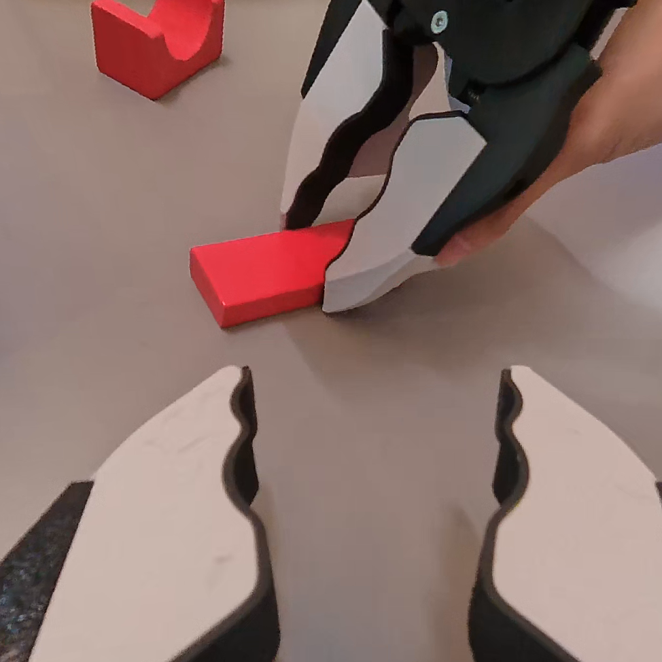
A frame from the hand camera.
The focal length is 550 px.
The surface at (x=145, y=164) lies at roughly 10.3 in from the camera.
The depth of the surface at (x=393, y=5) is 7.6 in.
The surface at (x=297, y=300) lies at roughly 8.9 in from the camera.
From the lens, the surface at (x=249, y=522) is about 3.1 in away.
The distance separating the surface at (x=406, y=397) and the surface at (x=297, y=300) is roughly 2.3 in.
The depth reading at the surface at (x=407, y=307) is 9.8 in.
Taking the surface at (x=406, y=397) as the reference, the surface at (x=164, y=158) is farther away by 2.0 in.
